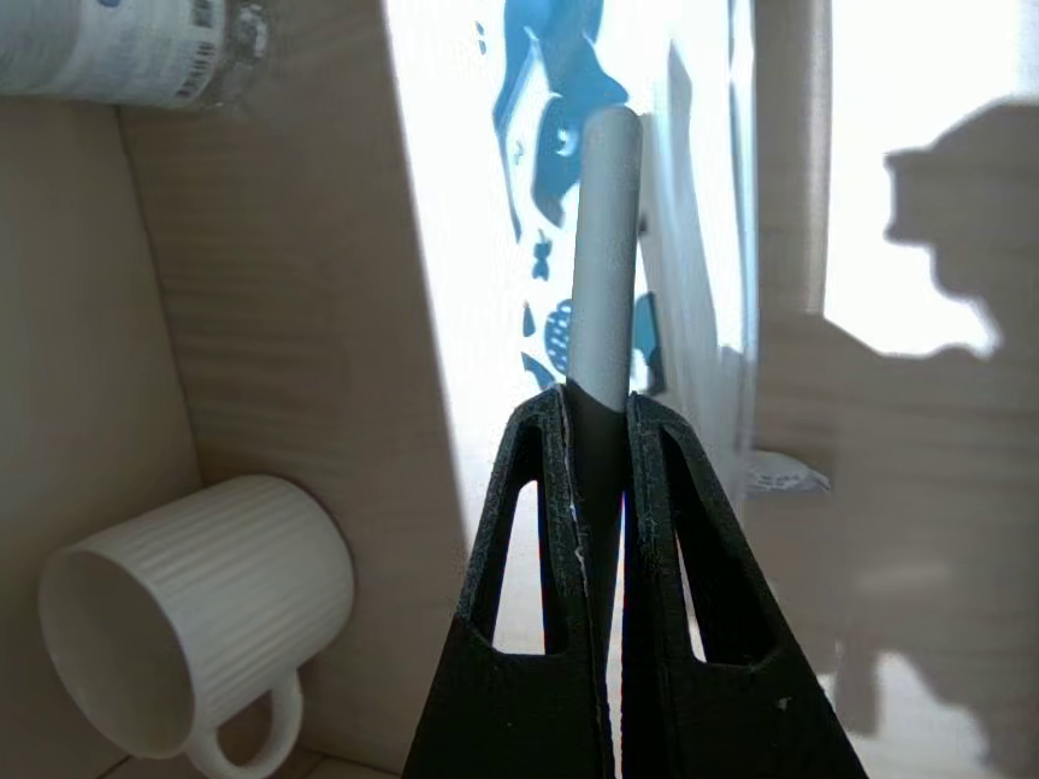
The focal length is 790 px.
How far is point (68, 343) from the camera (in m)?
0.32
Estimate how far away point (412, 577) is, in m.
0.34
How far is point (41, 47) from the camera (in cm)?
23.2
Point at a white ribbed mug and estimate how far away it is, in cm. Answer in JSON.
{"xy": [198, 597], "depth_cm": 28.6}
